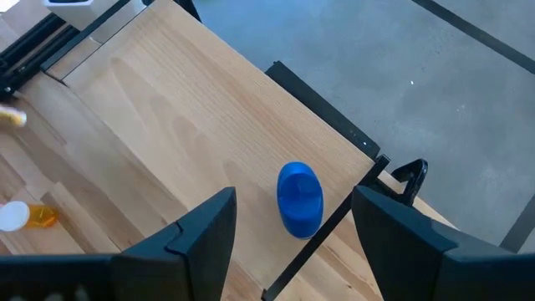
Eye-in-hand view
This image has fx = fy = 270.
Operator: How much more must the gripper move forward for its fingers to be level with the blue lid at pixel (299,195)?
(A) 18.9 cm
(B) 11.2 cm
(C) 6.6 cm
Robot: B
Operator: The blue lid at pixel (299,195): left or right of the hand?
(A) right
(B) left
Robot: A
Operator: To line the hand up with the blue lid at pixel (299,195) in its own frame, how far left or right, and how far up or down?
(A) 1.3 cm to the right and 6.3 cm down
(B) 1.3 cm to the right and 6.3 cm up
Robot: A
